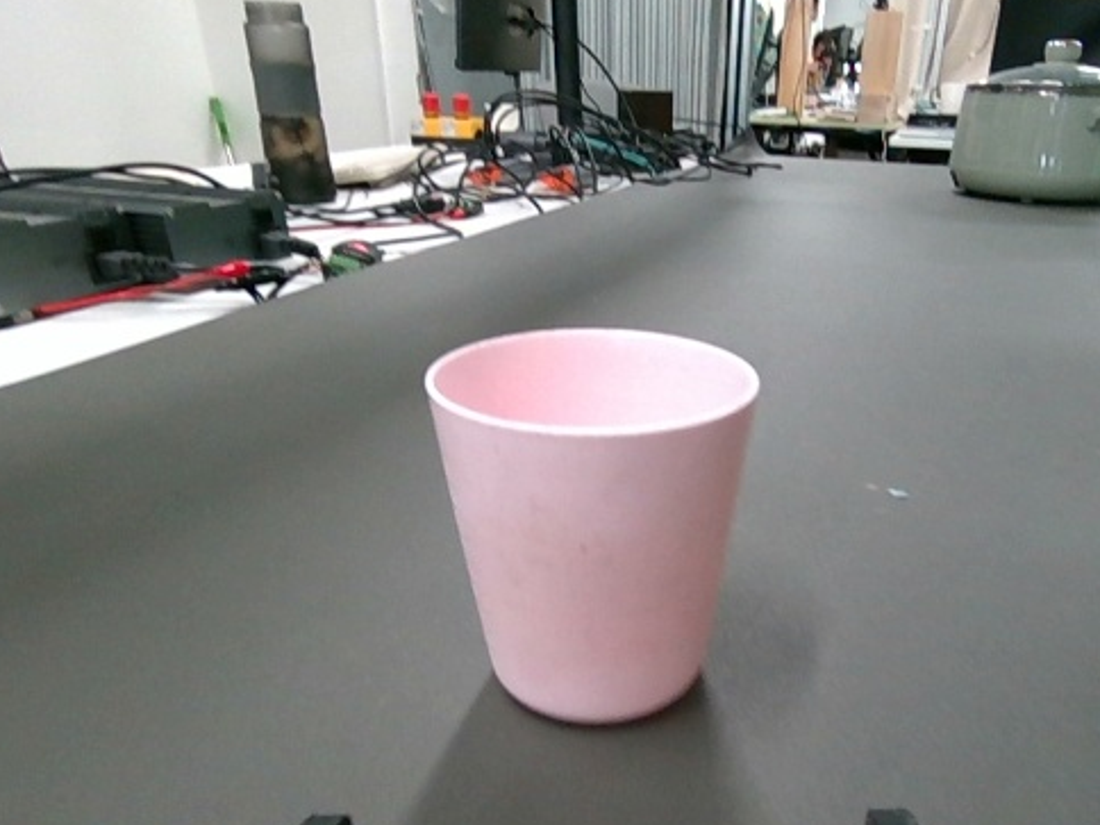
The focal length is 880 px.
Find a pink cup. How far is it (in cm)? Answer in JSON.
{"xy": [589, 439], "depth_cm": 17.3}
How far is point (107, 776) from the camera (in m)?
0.20
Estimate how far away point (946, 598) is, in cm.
27.6
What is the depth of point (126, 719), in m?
0.22
